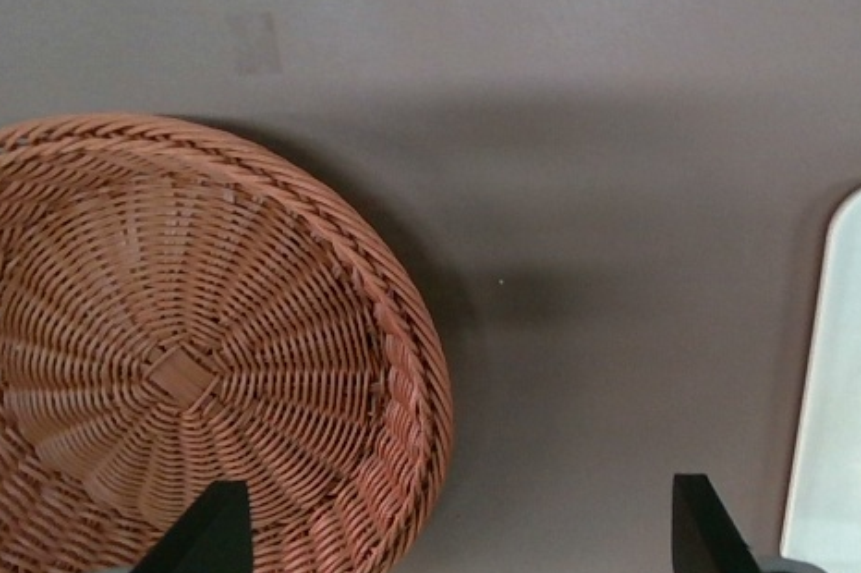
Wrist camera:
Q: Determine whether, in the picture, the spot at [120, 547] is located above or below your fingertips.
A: The spot at [120, 547] appears below the fingertips in the picture.
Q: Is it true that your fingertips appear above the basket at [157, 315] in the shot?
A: No.
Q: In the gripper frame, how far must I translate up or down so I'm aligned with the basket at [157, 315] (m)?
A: It's 0.033 m down.
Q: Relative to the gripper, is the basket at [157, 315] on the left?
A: Yes.
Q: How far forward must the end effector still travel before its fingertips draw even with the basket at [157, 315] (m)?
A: About 0.222 m, forward only.
